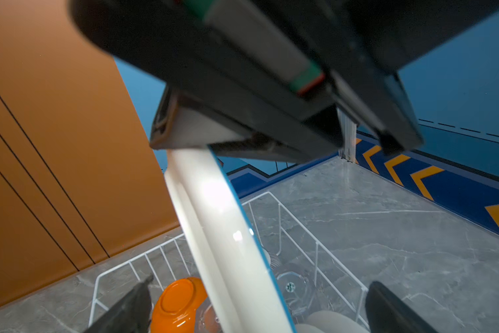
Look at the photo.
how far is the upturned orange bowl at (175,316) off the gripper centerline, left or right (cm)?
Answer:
12.0 left
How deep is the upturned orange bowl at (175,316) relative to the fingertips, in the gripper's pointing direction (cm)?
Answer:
14.0
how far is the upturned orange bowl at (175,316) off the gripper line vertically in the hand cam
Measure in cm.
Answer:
23.9 down
